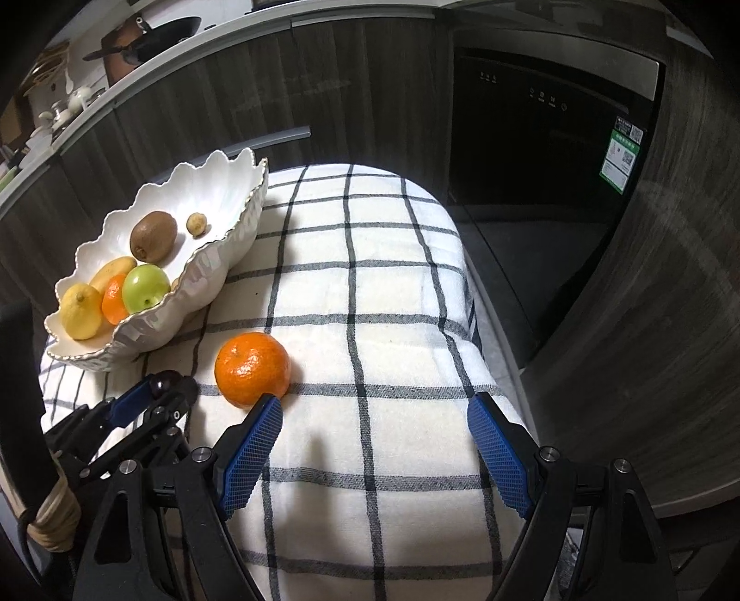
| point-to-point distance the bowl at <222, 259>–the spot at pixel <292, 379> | 9.1 centimeters |
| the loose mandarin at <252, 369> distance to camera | 13.8 centimeters |
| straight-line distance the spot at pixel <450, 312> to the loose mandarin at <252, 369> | 12.9 centimeters |
